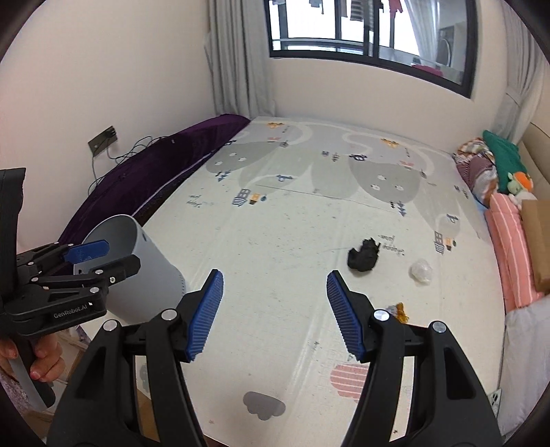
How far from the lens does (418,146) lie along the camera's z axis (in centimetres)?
114.3

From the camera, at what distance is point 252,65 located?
1186 mm

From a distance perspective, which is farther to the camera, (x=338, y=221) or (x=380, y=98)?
(x=380, y=98)

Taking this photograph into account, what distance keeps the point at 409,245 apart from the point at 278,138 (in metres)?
0.932

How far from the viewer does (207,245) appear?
701mm

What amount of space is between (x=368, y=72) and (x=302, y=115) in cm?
61.0

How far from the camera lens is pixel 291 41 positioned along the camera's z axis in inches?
46.05

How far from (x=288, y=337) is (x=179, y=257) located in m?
0.447

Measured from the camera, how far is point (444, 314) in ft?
1.477

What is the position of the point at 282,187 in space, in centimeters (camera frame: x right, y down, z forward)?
(2.8, -14.0, 87.8)

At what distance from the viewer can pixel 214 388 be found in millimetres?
390

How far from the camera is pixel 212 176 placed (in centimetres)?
98.5

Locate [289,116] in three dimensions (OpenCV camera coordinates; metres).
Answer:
(0.111, -0.805, 1.500)

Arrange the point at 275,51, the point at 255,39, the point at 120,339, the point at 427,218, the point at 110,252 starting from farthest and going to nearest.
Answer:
the point at 275,51 > the point at 255,39 > the point at 427,218 > the point at 110,252 > the point at 120,339

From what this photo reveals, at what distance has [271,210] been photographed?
0.786m

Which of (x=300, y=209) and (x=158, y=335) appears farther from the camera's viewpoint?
(x=300, y=209)

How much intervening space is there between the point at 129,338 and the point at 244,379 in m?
0.489

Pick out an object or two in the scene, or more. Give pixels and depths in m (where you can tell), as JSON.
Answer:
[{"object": "clear crumpled plastic ball", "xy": [421, 271]}, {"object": "black crumpled wad", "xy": [364, 256], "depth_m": 0.550}]
